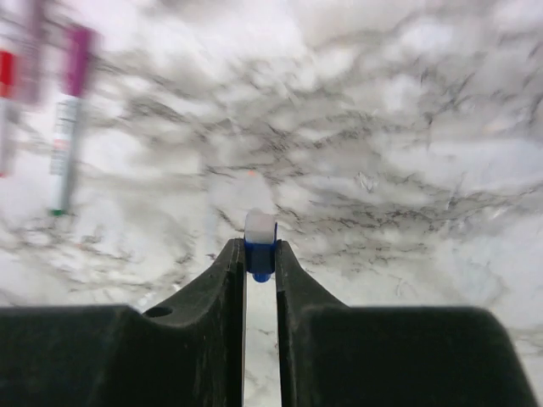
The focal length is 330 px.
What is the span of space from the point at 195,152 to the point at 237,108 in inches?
1.56

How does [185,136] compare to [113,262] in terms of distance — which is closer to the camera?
[185,136]

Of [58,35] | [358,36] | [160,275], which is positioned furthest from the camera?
[160,275]

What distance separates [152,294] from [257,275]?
0.148m

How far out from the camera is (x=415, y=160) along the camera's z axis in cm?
16.2

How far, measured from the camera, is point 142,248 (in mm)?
246

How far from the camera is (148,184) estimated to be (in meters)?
0.223

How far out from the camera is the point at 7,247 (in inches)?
12.05

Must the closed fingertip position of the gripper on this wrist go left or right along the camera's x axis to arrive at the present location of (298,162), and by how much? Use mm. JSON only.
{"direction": "right", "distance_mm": 19}

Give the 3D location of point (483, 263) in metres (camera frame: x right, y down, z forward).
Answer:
(0.107, 0.029, 0.168)

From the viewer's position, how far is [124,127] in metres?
0.214

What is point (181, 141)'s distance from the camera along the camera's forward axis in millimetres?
203

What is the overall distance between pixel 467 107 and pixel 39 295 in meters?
0.379

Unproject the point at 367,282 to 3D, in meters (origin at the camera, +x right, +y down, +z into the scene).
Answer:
(0.055, 0.045, 0.194)

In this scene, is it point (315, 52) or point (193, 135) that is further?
point (193, 135)

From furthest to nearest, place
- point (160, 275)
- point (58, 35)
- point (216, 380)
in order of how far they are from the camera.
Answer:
point (160, 275)
point (58, 35)
point (216, 380)

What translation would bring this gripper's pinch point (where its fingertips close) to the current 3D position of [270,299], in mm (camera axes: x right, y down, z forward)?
(3, 43, 73)

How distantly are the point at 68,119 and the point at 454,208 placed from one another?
239 mm

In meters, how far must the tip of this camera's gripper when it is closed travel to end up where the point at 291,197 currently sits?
0.051

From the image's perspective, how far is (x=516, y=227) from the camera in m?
0.157

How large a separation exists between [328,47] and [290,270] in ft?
0.365

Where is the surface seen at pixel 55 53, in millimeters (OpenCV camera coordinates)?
(-141, -98, 211)

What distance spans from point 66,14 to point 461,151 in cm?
23.6

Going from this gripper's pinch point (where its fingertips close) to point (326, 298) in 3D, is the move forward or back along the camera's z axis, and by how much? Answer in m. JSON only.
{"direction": "back", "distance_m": 0.067}

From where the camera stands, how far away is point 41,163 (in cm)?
25.1

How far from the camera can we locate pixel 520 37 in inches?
5.23

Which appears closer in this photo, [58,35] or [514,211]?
[514,211]
